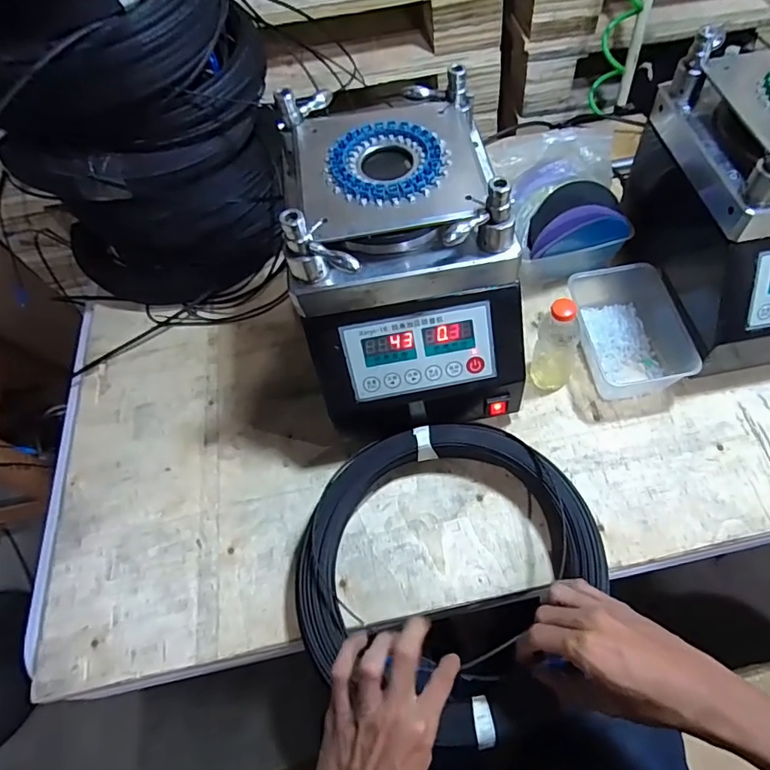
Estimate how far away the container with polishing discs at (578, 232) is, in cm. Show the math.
Edges: (527, 233), (633, 233)
True span: about 14.8 cm
Span in the image = 633 - 527 = 106 px
Focal length: about 500 px
Distance from the camera = focal length * true span / span in the image = 500 * 14.8 / 106 = 69.8 cm
